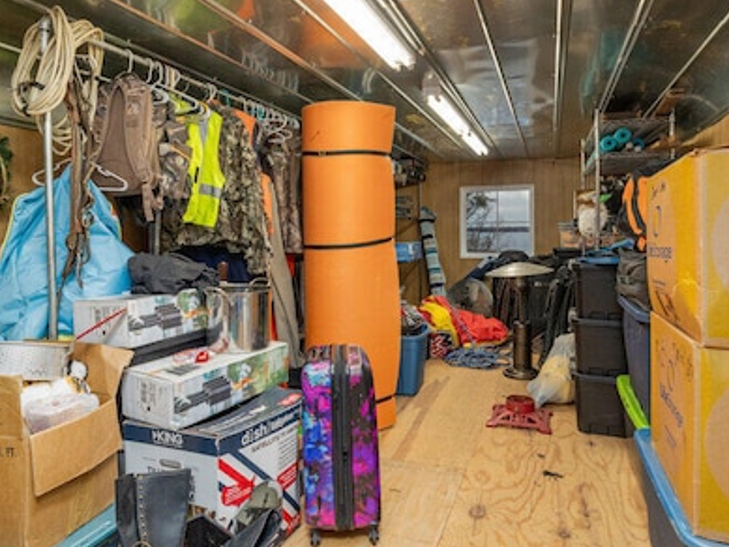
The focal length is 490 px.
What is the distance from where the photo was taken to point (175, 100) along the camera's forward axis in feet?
7.76

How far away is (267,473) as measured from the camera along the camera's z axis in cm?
186

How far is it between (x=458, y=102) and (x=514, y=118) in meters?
0.88

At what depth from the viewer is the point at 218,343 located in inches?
84.4

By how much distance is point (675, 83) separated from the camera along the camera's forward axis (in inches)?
118

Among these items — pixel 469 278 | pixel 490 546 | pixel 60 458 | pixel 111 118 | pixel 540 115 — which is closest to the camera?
pixel 60 458

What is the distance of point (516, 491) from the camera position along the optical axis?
2.20m

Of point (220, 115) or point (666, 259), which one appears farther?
point (220, 115)

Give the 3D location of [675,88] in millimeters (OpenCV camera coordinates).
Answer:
(2039, -1212, 3084)

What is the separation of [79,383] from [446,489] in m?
1.54

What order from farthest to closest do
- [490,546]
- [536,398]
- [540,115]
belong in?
[540,115] > [536,398] > [490,546]

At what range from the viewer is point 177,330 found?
2019mm

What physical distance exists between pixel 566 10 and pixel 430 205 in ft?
16.8

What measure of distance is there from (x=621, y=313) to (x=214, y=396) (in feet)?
6.86

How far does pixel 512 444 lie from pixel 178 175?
2.18 meters

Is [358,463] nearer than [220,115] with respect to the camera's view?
Yes

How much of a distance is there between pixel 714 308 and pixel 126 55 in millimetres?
2378

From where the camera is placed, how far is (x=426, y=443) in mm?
2702

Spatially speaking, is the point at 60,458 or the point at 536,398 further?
the point at 536,398

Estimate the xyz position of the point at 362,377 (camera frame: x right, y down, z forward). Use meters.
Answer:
(0.00, 0.39, 1.87)

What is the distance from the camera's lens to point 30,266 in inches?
77.9

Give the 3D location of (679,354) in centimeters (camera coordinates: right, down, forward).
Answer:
(92, 23, 142)

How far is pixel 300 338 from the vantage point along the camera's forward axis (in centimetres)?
328
